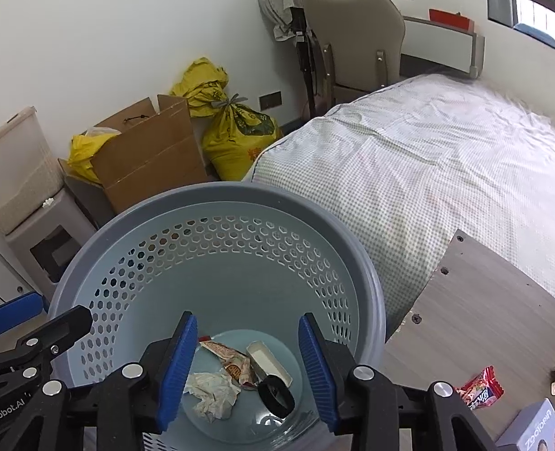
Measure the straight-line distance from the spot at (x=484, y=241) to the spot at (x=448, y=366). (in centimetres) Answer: 27.3 centimetres.
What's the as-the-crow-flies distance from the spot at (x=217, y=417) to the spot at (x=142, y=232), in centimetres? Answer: 25.5 centimetres.
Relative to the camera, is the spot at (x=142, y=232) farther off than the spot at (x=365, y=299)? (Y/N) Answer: Y.
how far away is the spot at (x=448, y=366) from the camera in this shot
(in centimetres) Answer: 15.0 centimetres.
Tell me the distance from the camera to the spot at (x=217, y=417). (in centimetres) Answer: 29.3 centimetres.
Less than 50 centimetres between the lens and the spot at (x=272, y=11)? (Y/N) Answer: N.
